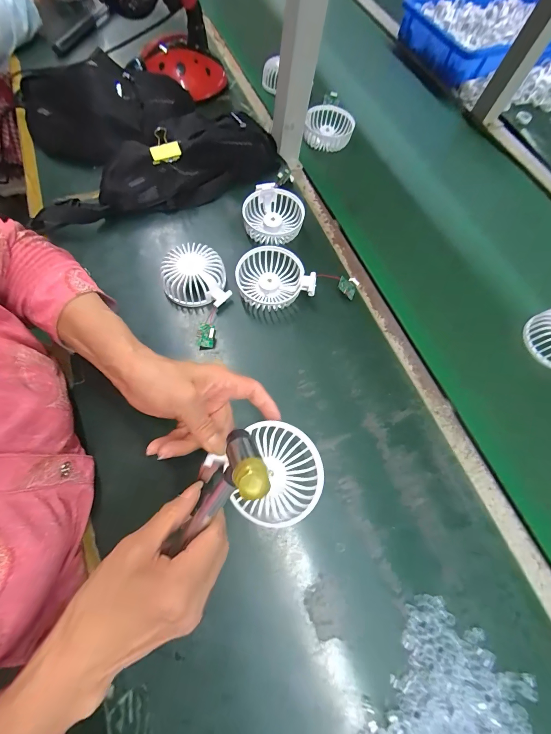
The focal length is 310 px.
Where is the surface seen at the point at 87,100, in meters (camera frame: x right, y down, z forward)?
(-0.298, -0.422, 0.458)

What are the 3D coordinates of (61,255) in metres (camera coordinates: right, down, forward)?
(-0.226, -0.119, 0.307)

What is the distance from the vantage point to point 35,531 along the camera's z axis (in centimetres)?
23.9

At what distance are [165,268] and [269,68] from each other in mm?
492

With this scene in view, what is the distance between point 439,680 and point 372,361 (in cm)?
31.0

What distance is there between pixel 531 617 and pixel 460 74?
3.015 ft

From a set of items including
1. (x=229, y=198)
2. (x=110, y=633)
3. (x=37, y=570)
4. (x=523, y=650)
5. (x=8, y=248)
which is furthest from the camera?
(x=229, y=198)

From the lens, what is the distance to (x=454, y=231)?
54.6 centimetres

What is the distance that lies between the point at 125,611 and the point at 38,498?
12.6cm

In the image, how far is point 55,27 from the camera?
25.38 inches

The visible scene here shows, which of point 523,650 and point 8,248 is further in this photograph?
point 523,650

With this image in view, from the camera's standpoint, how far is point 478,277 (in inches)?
20.58

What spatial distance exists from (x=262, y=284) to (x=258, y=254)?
0.143 ft

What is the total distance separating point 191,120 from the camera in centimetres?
44.8

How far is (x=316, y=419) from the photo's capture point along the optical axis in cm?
37.5

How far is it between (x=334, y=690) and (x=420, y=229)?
0.62m

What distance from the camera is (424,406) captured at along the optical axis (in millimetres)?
390

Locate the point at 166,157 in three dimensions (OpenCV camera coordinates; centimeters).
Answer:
(-16.0, -30.4, 43.0)

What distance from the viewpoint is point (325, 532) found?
1.077 ft

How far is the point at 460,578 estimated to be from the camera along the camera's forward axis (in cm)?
32.7

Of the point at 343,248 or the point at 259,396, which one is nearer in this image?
the point at 259,396

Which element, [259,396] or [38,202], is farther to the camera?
[38,202]

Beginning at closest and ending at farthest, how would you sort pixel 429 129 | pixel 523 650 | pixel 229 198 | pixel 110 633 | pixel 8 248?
pixel 110 633
pixel 8 248
pixel 523 650
pixel 229 198
pixel 429 129
